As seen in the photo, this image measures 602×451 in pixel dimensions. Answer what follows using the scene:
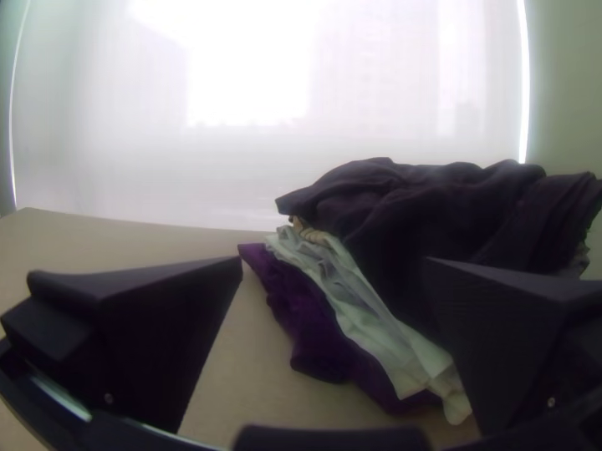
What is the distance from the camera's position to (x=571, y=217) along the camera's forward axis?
10.8 centimetres

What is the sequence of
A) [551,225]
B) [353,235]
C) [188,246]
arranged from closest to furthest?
[551,225], [353,235], [188,246]

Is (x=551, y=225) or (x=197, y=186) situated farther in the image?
(x=197, y=186)

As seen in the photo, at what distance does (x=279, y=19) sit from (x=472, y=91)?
0.506m

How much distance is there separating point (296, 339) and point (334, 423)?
9.2 cm

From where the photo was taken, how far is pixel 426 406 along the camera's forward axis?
6.85 inches

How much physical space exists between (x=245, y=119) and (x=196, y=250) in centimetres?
33.0

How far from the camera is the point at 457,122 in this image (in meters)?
0.591

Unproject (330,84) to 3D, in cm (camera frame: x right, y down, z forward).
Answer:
(6.2, -31.6, 58.8)

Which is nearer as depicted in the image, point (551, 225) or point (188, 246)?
point (551, 225)

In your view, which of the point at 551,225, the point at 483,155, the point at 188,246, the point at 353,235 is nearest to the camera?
the point at 551,225

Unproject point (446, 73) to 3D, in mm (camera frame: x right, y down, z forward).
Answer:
(343, -361, 552)

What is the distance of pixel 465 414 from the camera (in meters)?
0.143

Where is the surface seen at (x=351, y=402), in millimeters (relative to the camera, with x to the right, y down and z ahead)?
(36, 147, 200)

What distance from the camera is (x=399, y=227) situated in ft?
0.547

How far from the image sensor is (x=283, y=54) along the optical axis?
1.867 feet

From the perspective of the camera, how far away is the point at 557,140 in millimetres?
470

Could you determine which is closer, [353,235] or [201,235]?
[353,235]

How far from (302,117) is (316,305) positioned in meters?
0.476

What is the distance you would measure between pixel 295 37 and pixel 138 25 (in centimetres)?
45.4

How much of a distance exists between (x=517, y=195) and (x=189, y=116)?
2.234ft

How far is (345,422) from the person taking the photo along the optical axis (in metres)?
0.182

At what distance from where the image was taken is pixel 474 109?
0.574m
